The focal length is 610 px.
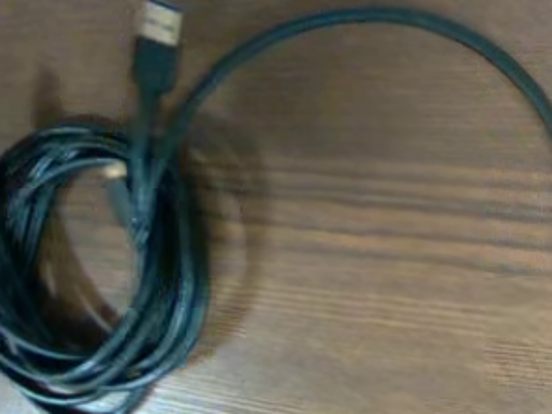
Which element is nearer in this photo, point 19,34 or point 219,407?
point 219,407

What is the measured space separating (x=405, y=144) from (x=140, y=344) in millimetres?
136

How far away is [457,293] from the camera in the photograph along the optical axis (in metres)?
0.213

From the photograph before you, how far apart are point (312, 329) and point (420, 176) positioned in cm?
7.4

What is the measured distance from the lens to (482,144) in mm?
213

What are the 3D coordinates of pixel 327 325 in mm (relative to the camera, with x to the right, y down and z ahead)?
(21, 47, 237)

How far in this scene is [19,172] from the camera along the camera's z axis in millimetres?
306

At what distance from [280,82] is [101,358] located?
0.137 m

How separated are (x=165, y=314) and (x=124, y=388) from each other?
0.130ft

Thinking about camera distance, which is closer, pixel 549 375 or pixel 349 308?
pixel 549 375

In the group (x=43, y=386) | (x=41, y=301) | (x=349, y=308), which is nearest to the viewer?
(x=349, y=308)

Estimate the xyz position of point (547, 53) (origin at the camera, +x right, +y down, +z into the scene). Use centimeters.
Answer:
(9.5, -5.4, 20.5)

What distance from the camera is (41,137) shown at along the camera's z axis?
297 mm

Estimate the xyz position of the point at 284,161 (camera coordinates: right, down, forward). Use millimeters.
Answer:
(4, -18, 251)

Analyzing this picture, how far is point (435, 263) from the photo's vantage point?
0.218 meters

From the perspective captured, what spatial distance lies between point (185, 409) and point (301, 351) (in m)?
0.063

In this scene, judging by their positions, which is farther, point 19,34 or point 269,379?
point 19,34

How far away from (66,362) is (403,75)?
0.624ft

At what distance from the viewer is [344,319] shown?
0.234m

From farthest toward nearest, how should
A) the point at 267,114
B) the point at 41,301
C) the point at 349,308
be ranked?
the point at 41,301 > the point at 267,114 > the point at 349,308

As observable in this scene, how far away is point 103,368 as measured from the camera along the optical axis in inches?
10.42

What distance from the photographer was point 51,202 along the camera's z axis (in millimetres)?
310

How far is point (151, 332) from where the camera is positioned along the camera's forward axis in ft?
0.848
